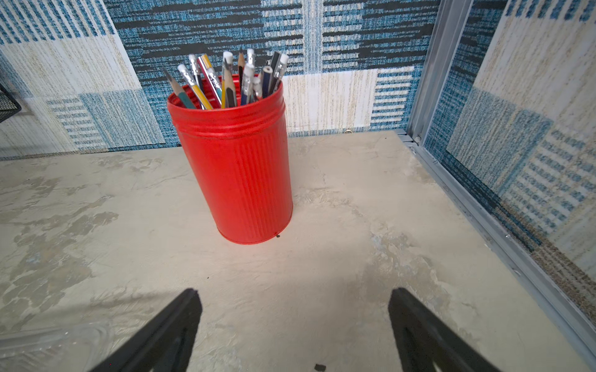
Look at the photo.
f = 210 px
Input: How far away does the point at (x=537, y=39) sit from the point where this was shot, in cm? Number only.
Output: 23.3
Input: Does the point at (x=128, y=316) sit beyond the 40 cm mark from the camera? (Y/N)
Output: N
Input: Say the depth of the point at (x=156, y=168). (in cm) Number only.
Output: 39.3
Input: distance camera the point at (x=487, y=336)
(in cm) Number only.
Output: 17.6
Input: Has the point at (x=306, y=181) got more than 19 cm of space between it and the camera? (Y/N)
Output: Y
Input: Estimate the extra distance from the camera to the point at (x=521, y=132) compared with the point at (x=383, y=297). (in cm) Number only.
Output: 5.3
